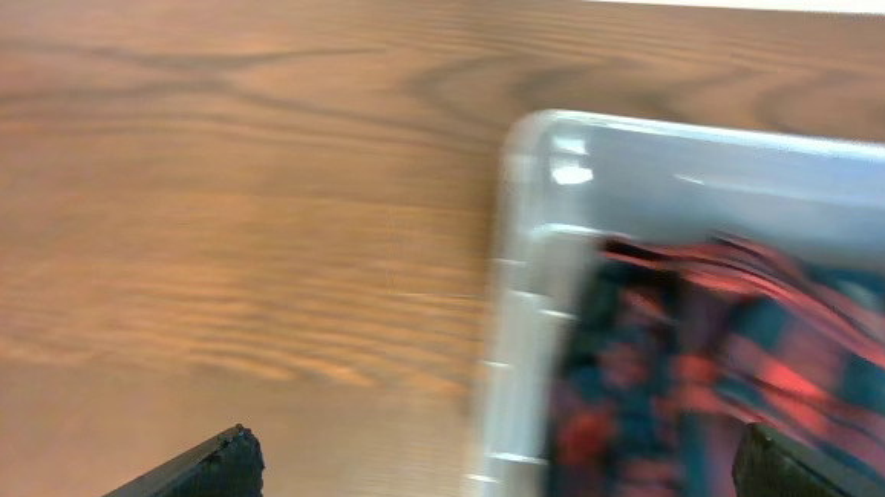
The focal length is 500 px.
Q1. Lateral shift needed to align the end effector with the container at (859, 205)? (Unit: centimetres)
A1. 21.7 centimetres to the right

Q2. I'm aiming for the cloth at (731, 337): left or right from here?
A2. right

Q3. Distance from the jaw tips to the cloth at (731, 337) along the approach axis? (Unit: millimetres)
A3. 165 millimetres

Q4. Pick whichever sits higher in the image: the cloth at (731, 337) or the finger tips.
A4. the cloth at (731, 337)

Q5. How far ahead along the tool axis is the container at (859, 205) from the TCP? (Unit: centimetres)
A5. 20.5 centimetres

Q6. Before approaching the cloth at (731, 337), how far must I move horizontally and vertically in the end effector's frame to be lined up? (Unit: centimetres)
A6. 13.8 centimetres to the right; 8.1 centimetres down

